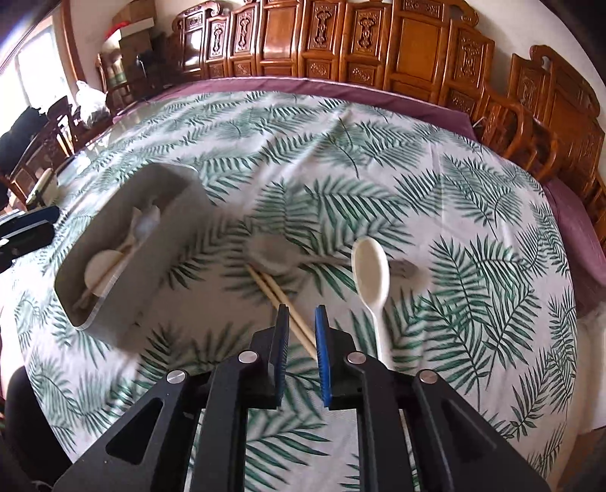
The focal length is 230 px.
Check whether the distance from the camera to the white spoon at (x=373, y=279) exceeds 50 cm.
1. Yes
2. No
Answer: 2
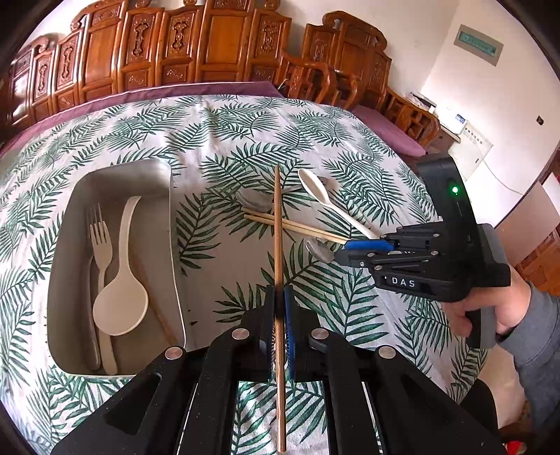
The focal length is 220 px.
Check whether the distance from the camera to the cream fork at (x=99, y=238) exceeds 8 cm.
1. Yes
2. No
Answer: 1
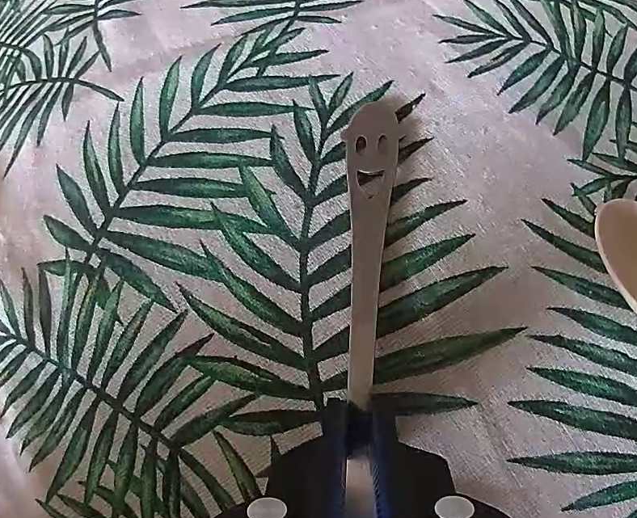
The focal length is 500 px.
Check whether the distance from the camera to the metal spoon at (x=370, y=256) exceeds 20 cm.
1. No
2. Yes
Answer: 1
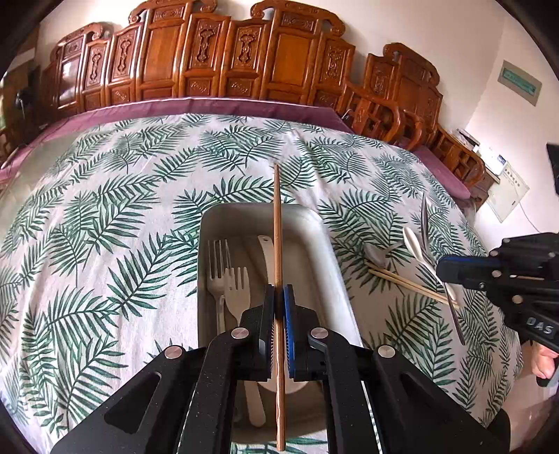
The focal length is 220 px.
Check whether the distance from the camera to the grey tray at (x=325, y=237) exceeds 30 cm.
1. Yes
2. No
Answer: 2
